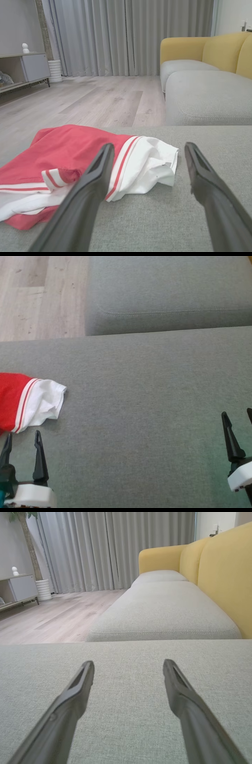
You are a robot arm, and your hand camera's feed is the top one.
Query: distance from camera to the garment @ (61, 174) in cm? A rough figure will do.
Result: 19 centimetres.
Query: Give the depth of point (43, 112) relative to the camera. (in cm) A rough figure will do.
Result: 180 centimetres.
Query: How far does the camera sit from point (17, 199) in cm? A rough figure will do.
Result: 23 centimetres.
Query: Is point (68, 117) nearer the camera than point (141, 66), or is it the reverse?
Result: Point (68, 117).
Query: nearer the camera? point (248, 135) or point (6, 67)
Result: Point (248, 135).
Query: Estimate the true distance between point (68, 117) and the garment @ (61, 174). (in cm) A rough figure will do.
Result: 148 centimetres.
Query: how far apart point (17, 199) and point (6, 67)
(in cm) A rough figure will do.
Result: 268 centimetres.
